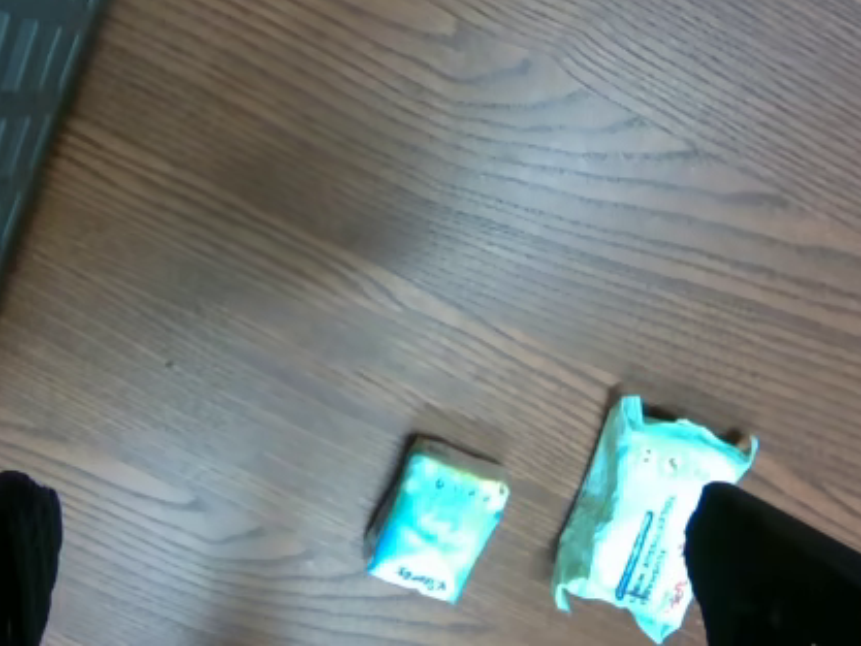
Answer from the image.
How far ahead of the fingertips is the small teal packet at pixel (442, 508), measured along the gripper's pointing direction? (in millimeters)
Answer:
The gripper's remaining advance to be level with the small teal packet at pixel (442, 508) is 181 mm.
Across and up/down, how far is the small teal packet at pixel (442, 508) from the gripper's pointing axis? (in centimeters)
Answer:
The in-plane displacement from the gripper axis to the small teal packet at pixel (442, 508) amounts to 3.9 cm right and 18.1 cm down.
